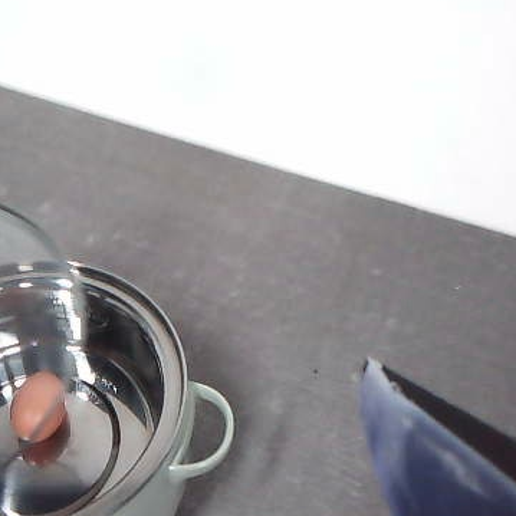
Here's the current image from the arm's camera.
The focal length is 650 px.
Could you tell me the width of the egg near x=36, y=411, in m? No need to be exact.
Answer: 0.04 m
